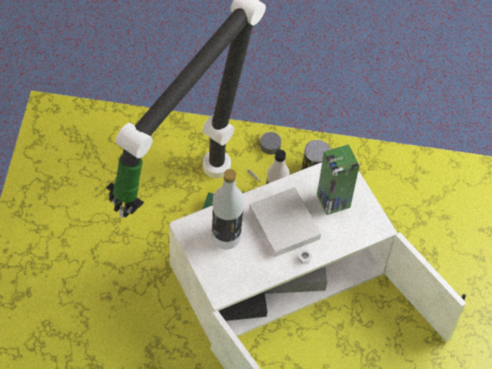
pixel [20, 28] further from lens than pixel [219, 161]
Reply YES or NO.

YES

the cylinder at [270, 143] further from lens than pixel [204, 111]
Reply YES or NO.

NO

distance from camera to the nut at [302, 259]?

Its depth is about 3.3 m.

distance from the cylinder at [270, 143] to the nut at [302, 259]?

It's about 0.5 m.

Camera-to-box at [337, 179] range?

Roughly 3.2 m from the viewpoint.

